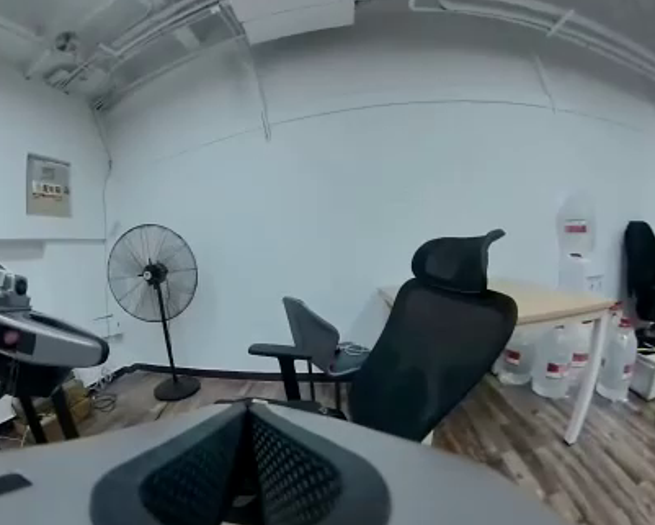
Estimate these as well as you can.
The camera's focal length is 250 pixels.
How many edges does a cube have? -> A cube has 12 edges.
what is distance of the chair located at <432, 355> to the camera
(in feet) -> 2.0 feet.
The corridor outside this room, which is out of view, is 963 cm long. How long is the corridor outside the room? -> The corridor is 963 cm long.
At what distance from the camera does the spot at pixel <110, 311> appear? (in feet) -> 6.0 feet.
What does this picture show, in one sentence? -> It shows a wide-angle view of a white-walled room with chairs, a table, a standing fan and several large bottles.
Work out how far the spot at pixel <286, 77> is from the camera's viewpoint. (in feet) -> 6.1 feet.
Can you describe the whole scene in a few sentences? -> A room with white walls and a wood-look floor holds a black mesh office chair, a grey chair and a light wooden table with white legs. A black fan stands near the left corner, and large clear bottles are gathered by the table on the right. Pipes run along the ceiling, and part of the gripper shows at the bottom.
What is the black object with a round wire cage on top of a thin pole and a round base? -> It is a pedestal fan.
